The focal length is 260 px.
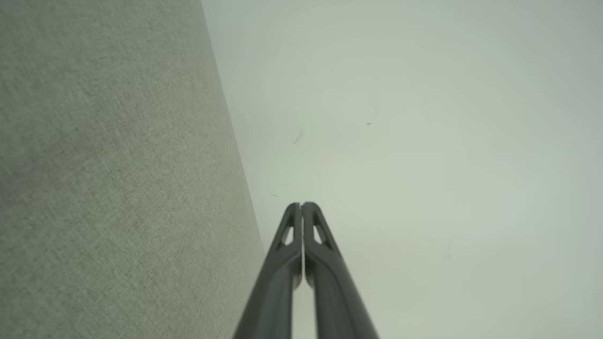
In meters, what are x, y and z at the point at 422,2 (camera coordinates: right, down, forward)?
(0.227, -0.314, 0.505)

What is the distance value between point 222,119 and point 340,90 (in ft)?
1.053

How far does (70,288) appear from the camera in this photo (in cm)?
11.6

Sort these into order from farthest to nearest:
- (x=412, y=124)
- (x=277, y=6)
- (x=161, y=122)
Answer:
(x=412, y=124) > (x=277, y=6) > (x=161, y=122)

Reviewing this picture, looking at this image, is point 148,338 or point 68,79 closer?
point 68,79

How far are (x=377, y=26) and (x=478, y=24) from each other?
0.198 metres

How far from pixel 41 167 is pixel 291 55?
503mm

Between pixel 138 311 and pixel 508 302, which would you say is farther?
pixel 508 302

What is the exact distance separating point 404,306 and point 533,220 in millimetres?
494

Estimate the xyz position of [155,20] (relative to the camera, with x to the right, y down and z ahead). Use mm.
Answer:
(-119, -121, 213)

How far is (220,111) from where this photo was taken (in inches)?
13.17

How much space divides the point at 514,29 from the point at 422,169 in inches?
13.11

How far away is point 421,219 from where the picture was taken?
0.736 meters

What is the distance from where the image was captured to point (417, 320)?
37.26 inches

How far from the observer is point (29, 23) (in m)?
0.114

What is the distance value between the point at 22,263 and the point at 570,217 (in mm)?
1102

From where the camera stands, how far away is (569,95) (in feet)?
1.893

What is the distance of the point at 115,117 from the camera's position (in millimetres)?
157

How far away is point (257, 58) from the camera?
1.803 ft

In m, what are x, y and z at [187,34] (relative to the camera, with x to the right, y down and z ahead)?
(-0.116, -0.136, 0.267)

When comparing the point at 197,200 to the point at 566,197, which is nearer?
the point at 197,200

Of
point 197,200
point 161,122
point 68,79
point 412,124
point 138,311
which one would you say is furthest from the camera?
point 412,124

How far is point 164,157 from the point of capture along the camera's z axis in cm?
19.9
